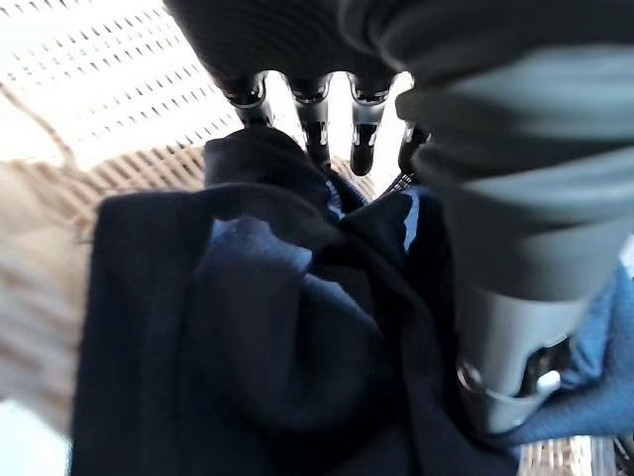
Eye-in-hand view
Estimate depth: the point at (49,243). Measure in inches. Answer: About 5.4 in.
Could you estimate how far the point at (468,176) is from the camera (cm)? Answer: About 5.7 cm.
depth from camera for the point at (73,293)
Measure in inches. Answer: About 5.0 in.
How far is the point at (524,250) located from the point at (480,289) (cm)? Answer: About 1.5 cm.
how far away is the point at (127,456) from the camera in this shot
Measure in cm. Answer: About 7.7 cm.
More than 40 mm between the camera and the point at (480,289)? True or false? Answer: True.
